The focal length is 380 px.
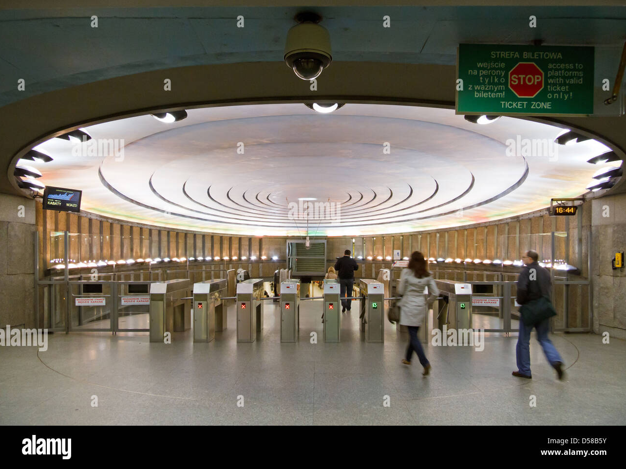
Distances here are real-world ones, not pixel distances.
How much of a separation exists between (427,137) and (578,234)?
570cm

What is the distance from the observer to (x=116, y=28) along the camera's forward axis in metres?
2.81

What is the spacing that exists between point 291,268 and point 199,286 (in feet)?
67.1

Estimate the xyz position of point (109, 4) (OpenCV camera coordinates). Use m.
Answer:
(-1.35, -1.53, 2.51)

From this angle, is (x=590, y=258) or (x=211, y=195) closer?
(x=590, y=258)

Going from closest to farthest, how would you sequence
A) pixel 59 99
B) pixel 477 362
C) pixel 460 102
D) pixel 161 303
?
pixel 460 102 < pixel 59 99 < pixel 477 362 < pixel 161 303

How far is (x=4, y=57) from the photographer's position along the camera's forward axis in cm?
313

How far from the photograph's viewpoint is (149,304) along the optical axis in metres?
8.11

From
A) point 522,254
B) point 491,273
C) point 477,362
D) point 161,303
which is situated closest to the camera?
point 477,362

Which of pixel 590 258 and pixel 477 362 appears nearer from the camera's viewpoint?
pixel 477 362

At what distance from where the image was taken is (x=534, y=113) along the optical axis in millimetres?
3129

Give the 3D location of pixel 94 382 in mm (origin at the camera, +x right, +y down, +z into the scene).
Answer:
(-3029, 2055, 5236)

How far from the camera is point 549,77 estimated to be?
3.09 m

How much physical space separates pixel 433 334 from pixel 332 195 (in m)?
7.11

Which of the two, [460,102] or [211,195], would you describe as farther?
[211,195]

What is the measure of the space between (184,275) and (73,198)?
11.8 meters

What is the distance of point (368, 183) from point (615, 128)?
7099 mm

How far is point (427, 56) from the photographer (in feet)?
10.6

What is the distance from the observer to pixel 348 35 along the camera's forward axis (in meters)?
2.92

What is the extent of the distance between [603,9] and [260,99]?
3.04 metres

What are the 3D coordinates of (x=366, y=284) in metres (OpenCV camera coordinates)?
(1.38, 1.31, 9.83)

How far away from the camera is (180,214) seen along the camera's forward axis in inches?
674

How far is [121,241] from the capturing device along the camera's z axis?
14.2m
